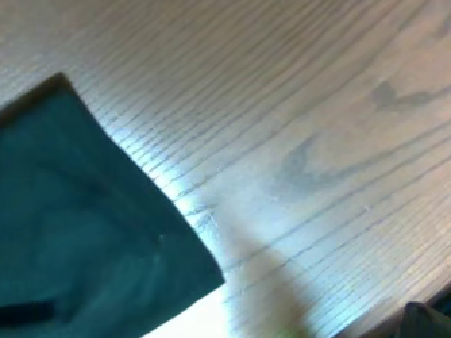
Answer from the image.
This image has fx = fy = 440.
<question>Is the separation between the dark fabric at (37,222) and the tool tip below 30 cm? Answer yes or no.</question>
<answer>Yes.</answer>
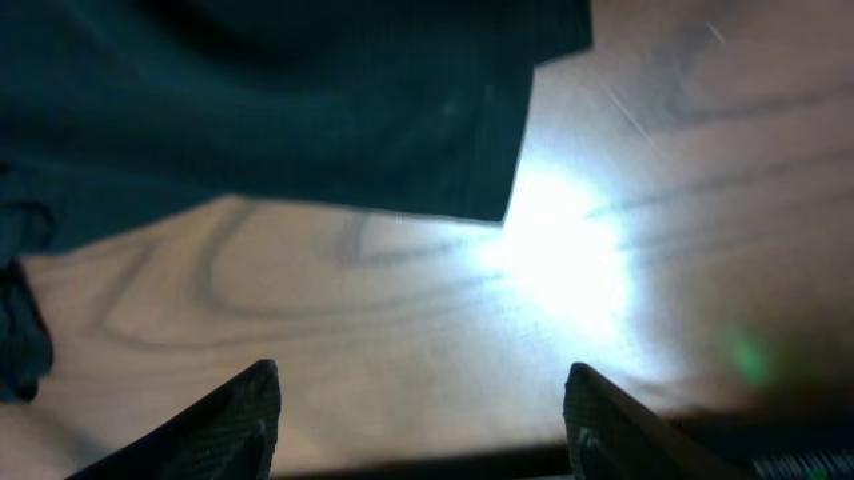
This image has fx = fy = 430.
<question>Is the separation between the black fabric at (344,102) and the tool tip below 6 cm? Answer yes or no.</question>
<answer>No.</answer>
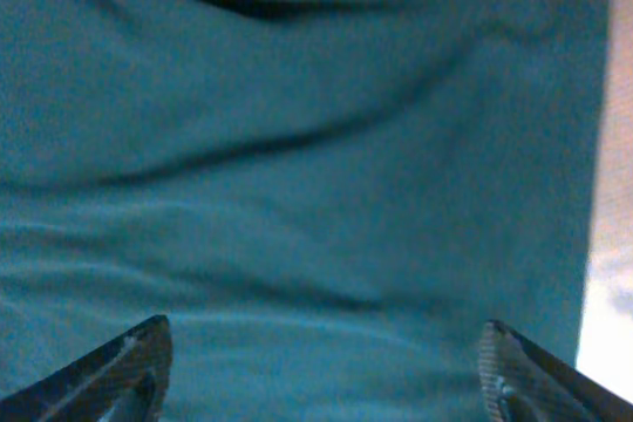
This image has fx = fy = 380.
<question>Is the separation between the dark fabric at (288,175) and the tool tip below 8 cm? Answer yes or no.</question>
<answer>No.</answer>
